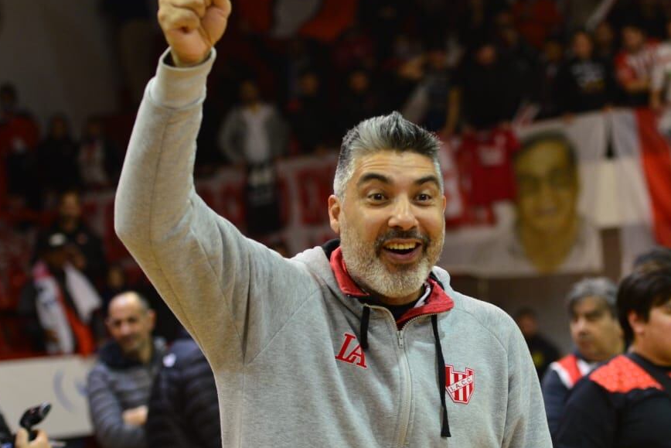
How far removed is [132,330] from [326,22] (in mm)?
8539

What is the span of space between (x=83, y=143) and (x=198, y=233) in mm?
12877

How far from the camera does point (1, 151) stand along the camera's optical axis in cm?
1464

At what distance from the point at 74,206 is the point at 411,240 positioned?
9795 millimetres

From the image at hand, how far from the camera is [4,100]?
592 inches

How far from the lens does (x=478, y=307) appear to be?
8.31 ft

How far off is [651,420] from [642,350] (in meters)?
0.30

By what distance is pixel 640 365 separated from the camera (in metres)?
3.69

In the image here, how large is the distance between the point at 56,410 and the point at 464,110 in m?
5.15

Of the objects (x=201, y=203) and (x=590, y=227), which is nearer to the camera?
(x=201, y=203)

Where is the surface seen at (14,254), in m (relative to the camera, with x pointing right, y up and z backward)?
(-3.59, -0.35, -13.34)

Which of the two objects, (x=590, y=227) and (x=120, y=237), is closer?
(x=120, y=237)

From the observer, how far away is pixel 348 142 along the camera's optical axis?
2445 mm

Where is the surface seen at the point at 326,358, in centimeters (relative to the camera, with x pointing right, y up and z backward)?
(-2, -26, -229)

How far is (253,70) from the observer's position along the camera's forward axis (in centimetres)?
1655

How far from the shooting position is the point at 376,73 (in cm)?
1345

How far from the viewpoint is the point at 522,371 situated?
251 cm

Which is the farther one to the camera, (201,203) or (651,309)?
(651,309)

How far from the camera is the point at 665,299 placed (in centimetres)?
371

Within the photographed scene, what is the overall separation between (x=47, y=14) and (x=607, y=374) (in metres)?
13.8

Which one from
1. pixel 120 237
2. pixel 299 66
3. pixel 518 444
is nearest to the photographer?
pixel 120 237

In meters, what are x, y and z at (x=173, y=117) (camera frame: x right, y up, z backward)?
(-0.27, 0.18, -1.97)

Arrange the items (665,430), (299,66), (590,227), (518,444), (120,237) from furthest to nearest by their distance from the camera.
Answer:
(299,66), (590,227), (665,430), (518,444), (120,237)
